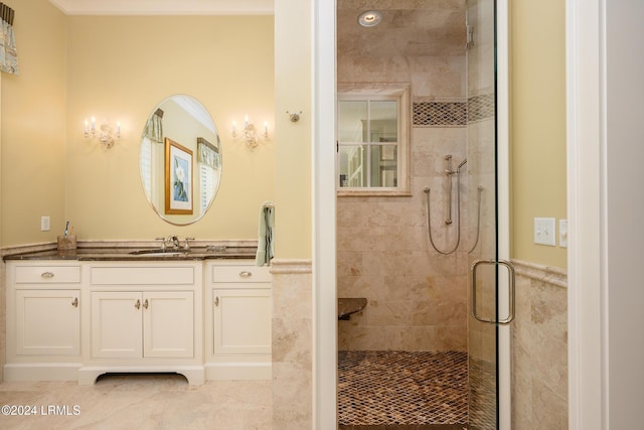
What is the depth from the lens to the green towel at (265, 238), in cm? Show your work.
Opposite edges: (267, 202), (263, 266)
Physical size parallel to the image plane ≈ 34.8 cm
Size in the image = √((267 - 263)² + (266 - 202)²) = 64 px
Focal length ≈ 340 px
Distance from the camera = focal length · physical size / size in the image = 340 · 34.8 / 64 = 184.9 cm
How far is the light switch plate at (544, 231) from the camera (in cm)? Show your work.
Opposite edges: (545, 217), (545, 245)
Physical size parallel to the image plane ≈ 10.6 cm
Size in the image = 245 - 217 = 28 px
Distance from the camera = focal length · physical size / size in the image = 340 · 10.6 / 28 = 128.7 cm
